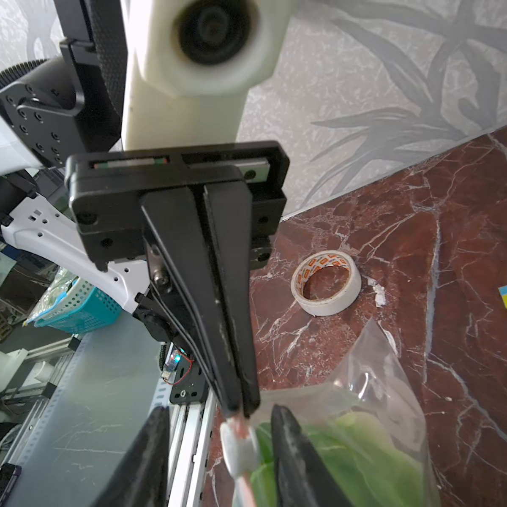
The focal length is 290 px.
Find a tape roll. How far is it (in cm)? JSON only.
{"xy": [332, 305], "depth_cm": 37.5}
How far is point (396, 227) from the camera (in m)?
0.410
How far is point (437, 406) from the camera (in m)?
0.261
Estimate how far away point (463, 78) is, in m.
0.446
